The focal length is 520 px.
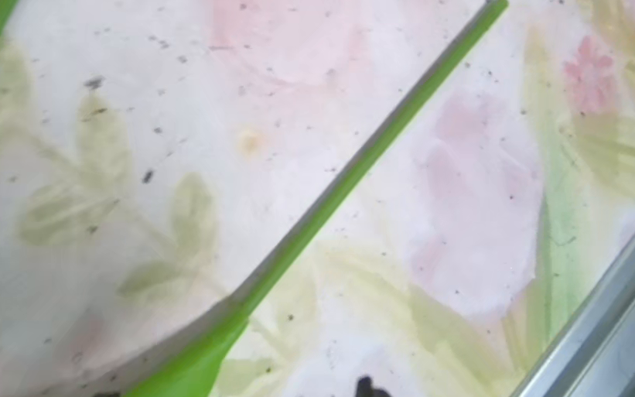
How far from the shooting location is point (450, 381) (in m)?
0.206

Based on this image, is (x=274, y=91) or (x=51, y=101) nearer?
(x=51, y=101)

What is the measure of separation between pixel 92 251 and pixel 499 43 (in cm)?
16.0

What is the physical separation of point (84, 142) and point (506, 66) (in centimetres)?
15.6

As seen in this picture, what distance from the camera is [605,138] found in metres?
0.233

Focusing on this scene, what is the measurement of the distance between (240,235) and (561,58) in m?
0.147

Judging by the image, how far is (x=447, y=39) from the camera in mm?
192

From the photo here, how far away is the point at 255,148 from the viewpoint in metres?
0.161

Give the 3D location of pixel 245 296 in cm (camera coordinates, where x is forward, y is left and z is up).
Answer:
(16.5, 2.4, -2.8)

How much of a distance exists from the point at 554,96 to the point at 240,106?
0.131 meters

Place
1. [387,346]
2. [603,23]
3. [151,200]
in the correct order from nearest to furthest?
1. [151,200]
2. [387,346]
3. [603,23]

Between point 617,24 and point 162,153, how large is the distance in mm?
197

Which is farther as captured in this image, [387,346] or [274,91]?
[387,346]

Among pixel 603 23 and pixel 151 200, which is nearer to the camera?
pixel 151 200

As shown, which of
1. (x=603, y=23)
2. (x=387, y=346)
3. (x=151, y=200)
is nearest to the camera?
(x=151, y=200)

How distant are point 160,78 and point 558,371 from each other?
187 millimetres

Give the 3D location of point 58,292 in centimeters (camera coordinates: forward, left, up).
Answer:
(13.8, 7.2, -2.4)

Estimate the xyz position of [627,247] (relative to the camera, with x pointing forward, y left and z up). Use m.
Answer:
(0.244, -0.126, -0.017)

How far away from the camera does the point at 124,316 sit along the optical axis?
147mm

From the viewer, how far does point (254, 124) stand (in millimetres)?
160

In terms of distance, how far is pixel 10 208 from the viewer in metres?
0.129

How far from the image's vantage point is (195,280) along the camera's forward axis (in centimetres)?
15.6

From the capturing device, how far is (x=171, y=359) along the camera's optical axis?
152 mm
